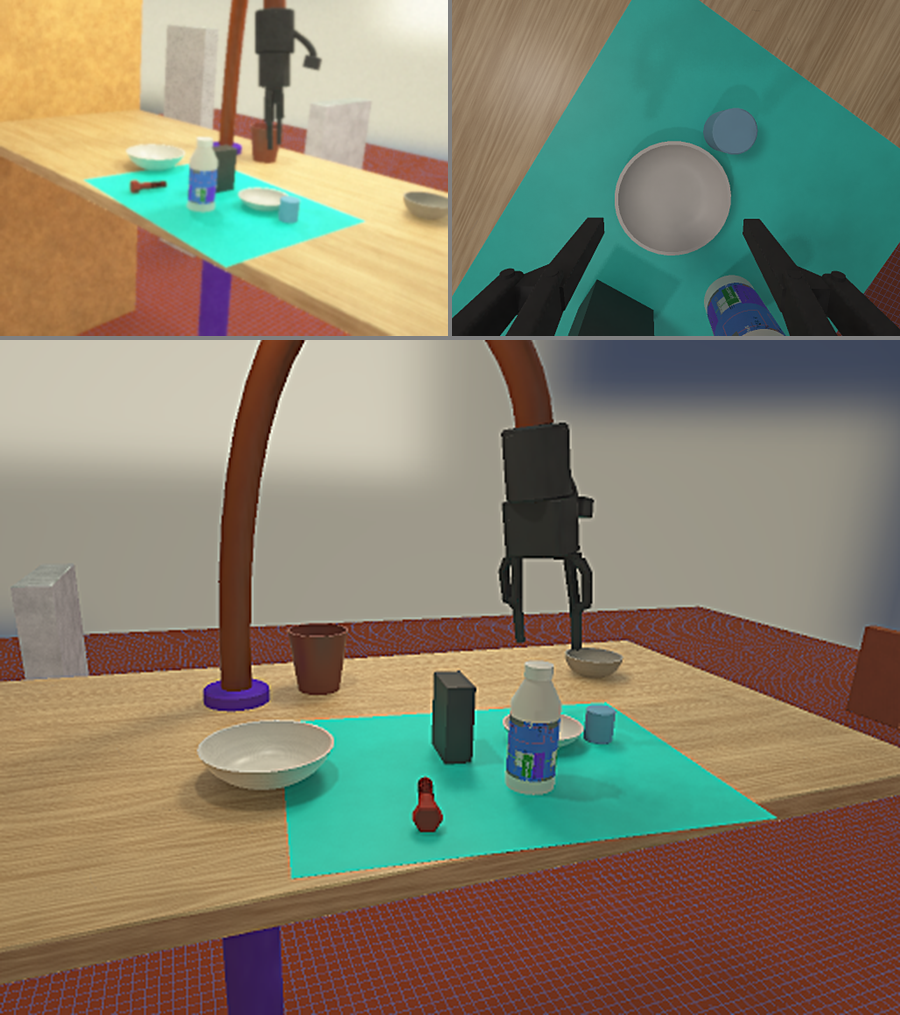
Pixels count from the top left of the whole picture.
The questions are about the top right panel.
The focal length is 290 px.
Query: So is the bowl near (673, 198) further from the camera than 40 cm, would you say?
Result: No
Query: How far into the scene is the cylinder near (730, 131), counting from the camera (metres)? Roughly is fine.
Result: 0.23 m
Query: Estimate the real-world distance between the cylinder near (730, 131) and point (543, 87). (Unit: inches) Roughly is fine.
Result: 7 in
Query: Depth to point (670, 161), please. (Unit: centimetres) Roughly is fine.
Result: 27 cm
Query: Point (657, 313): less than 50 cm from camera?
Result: Yes
